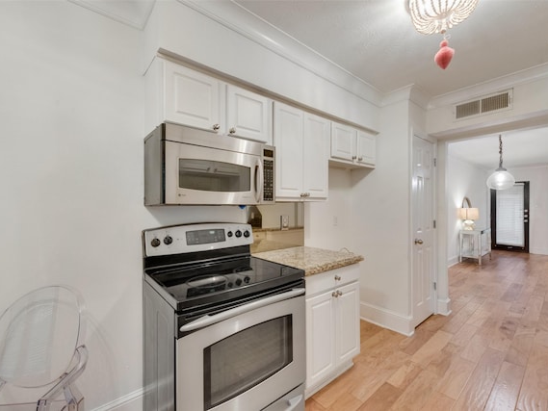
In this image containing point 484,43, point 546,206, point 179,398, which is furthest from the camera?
point 546,206

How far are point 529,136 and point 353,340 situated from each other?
14.8ft

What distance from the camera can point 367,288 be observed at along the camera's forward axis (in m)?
2.97

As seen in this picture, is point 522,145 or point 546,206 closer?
point 522,145

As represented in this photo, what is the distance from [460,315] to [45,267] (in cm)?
404

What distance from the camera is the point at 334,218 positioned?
290 centimetres

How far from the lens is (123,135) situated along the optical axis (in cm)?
150

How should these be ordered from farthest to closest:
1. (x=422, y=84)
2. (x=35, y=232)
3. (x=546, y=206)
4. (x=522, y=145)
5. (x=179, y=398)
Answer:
1. (x=546, y=206)
2. (x=522, y=145)
3. (x=422, y=84)
4. (x=35, y=232)
5. (x=179, y=398)

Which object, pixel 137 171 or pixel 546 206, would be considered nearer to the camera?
pixel 137 171

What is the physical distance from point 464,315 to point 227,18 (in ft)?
12.9

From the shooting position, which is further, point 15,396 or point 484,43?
point 484,43

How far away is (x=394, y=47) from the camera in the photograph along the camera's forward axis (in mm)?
1915

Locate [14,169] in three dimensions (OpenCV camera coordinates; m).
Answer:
(-1.27, -0.18, 1.19)

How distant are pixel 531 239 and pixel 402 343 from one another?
7.39m

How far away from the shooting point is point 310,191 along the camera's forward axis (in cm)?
210

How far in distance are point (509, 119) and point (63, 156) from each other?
11.8ft

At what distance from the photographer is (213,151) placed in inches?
57.2

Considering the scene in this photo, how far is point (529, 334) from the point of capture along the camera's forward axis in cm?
264

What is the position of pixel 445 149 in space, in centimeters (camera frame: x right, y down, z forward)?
(214, -70, 318)

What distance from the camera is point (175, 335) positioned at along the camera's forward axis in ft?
3.39

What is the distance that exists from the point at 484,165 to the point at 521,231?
2160mm

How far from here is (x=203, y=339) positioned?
1.08m

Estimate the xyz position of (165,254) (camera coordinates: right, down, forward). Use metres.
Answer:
(-0.68, 0.30, 1.53)
